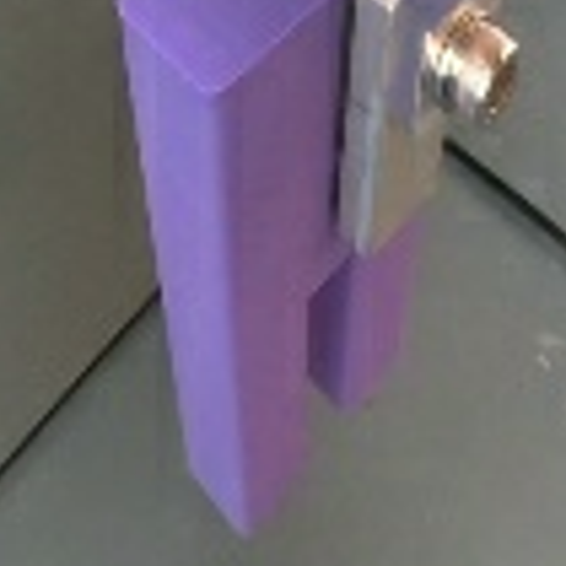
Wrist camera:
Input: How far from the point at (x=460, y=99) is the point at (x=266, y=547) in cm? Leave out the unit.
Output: 24.6
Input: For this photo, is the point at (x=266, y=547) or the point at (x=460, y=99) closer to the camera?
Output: point at (x=460, y=99)
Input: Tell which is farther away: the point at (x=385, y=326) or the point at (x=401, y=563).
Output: point at (x=401, y=563)
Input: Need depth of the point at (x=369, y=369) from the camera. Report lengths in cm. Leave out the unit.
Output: 20.8
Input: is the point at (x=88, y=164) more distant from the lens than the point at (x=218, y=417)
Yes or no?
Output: Yes.
